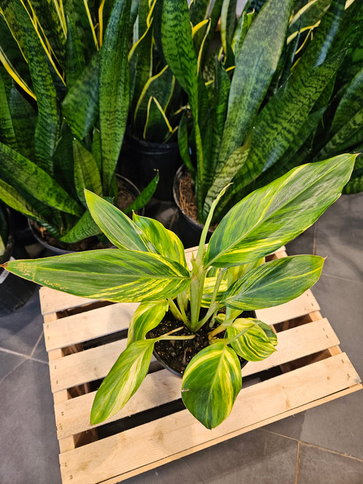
As far as I can tell, the black nursery pot seen at (182, 346) is 77.1 centimetres from the camera.
The black plastic pot seen at (64, 245) has a depth from the camera of 100.5 centimetres.
Of the spot at pixel (165, 84) and the light wood plank seen at (171, 384), the more distant from the viewpoint is the spot at pixel (165, 84).
Measured from the camera, the spot at pixel (61, 330) is 85.6 centimetres away.
In this image, the depth of the spot at pixel (347, 65) is roughly 85.7 centimetres.
In camera coordinates, the spot at pixel (285, 111) has a depth of 79.0 centimetres.
